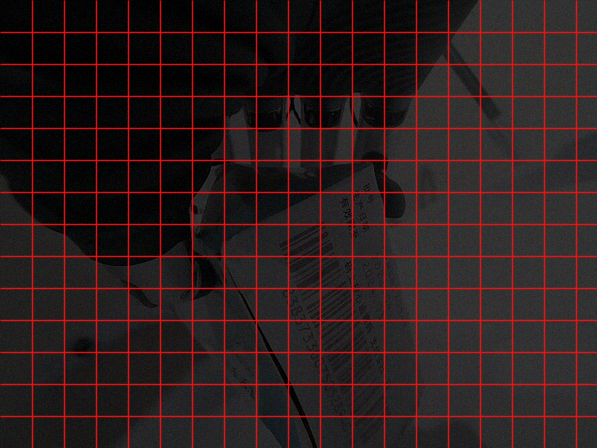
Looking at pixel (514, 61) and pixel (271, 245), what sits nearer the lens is pixel (271, 245).
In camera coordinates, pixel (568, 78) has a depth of 20 inches.
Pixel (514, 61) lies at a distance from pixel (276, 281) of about 27 inches.
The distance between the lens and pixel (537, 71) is 20 inches.
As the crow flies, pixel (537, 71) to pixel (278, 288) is 27 inches.
